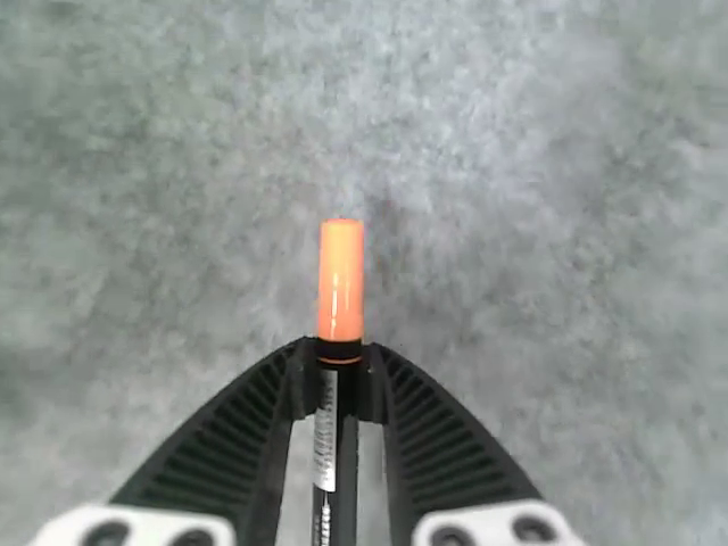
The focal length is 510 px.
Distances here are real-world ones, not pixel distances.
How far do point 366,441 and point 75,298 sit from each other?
3.42 inches

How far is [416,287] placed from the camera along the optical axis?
141 millimetres

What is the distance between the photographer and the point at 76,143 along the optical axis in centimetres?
12.3

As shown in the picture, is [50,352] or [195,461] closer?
[195,461]

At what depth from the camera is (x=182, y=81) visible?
123mm

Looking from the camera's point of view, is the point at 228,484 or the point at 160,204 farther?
the point at 160,204

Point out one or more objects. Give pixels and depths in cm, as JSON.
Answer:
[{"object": "orange cap", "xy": [340, 279], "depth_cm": 11.2}]

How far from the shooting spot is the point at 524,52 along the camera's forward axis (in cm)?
13.1

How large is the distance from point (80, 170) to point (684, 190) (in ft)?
0.522

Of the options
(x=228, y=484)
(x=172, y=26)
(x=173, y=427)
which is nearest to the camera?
(x=228, y=484)

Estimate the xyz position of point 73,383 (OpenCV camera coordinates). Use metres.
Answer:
(-0.079, 0.029, 0.135)

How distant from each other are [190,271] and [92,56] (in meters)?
0.054

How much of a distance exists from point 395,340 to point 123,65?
96 millimetres

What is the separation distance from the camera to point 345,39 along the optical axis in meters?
0.125

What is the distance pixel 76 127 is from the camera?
122 mm

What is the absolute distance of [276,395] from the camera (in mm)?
103

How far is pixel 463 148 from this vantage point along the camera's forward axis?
0.441ft

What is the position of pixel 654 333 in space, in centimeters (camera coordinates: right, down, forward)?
(8.3, 1.8, 15.3)
